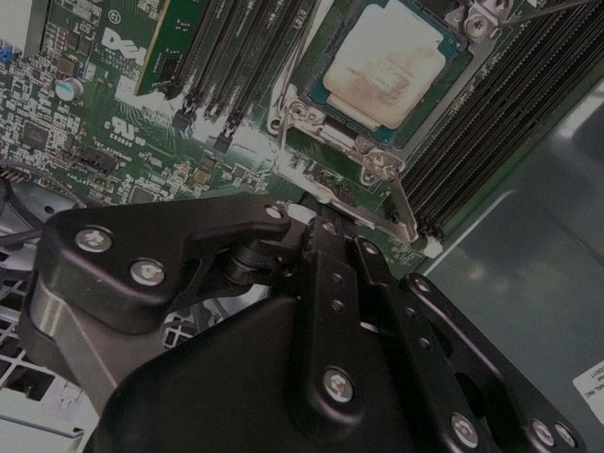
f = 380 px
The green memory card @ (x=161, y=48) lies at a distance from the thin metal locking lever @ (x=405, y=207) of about 5.2 in.
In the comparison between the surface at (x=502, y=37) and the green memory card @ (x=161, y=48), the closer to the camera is the green memory card @ (x=161, y=48).
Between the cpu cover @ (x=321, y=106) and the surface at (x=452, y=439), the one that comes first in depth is the surface at (x=452, y=439).
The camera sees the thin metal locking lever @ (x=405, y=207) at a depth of 7.5 in.
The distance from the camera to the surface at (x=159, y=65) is 5.7 in.
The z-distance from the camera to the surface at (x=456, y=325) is 4.2 in.
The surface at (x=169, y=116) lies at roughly 7.1 in from the camera.
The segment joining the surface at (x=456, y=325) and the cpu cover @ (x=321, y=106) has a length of 4.4 in.
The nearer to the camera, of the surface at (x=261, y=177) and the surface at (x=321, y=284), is the surface at (x=321, y=284).
